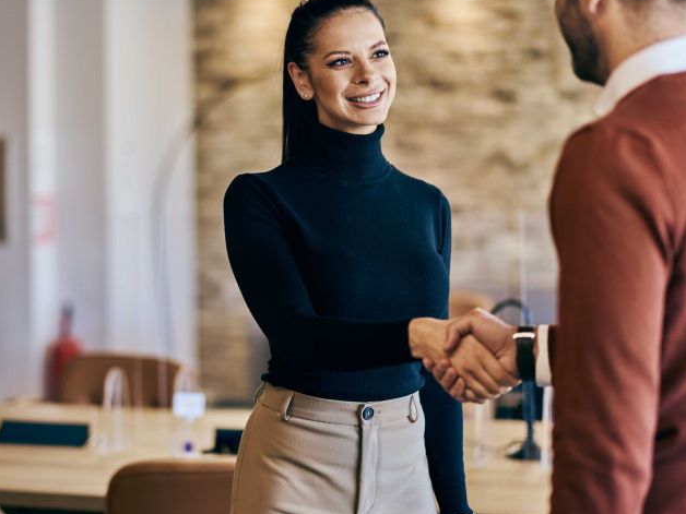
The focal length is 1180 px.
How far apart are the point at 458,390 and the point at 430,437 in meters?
0.28

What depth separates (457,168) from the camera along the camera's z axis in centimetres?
722

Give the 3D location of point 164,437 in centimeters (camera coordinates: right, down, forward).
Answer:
(-51, 52, 338)

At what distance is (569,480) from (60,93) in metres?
6.16

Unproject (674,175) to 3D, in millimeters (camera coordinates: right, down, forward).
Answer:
(311, -77, 1110)

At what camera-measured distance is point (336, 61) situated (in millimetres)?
1911

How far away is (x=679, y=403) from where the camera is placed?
1.15 metres

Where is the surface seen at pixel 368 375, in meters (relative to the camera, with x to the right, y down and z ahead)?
(0.04, 0.18, 1.80)

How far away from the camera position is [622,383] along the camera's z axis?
110 centimetres

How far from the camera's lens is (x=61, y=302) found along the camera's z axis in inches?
275

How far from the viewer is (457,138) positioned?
7.22 metres

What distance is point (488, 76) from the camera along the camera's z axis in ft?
23.5

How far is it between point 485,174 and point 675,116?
6062mm

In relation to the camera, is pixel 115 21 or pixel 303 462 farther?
pixel 115 21

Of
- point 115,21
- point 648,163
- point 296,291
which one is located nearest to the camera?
point 648,163

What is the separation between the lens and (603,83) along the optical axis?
1.25 metres

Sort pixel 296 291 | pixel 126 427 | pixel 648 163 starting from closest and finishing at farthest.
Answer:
pixel 648 163 → pixel 296 291 → pixel 126 427

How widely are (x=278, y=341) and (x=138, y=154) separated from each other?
18.2 feet

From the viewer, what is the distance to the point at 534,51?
7.09 m

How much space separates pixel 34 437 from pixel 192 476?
116cm

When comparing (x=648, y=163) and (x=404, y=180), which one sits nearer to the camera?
(x=648, y=163)

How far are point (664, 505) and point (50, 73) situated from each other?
6219 millimetres

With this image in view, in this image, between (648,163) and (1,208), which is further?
(1,208)
